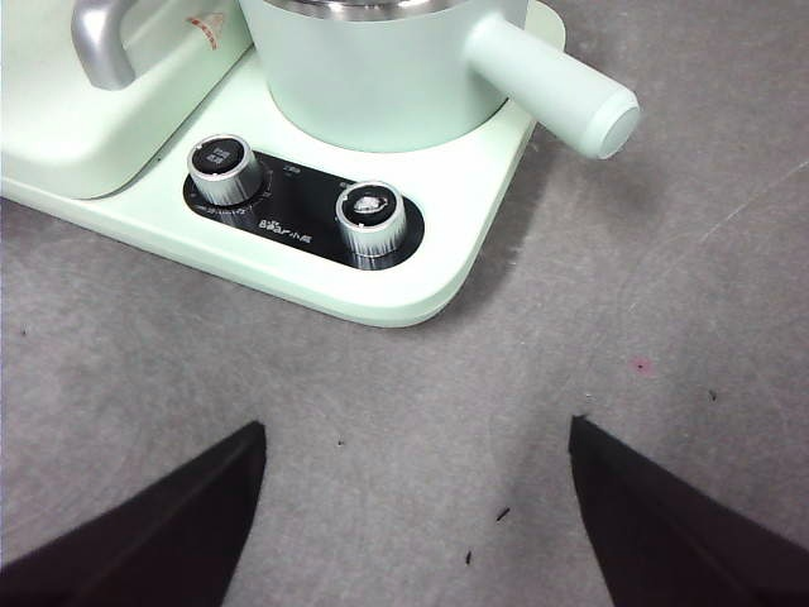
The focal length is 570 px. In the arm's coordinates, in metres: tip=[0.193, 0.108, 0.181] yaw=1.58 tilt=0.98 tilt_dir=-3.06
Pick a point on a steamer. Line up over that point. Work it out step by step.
Steamer: pixel (381, 76)
Going straight down, the gripper lands at: (454, 575)
Error right in the image ~ -0.023 m
Error up in the image ~ 0.200 m
Image right, in the arm's axes = (cos(yaw), sin(yaw)) = (cos(1.58), sin(1.58)) = (-0.009, 1.000)
Image up, in the arm's axes = (-sin(yaw), cos(yaw)) = (-1.000, -0.009)
Move = error right * image right + error up * image up = -0.023 * (-0.009, 1.000) + 0.200 * (-1.000, -0.009) = (-0.200, -0.025) m
Target = tip + move = (0.193, 0.108) + (-0.200, -0.025) = (-0.007, 0.083) m
Length of the move = sqrt((-0.200)**2 + (-0.025)**2) = 0.202 m
Lined up already (within 0.02 m)? 0.202 >= 0.02, so no
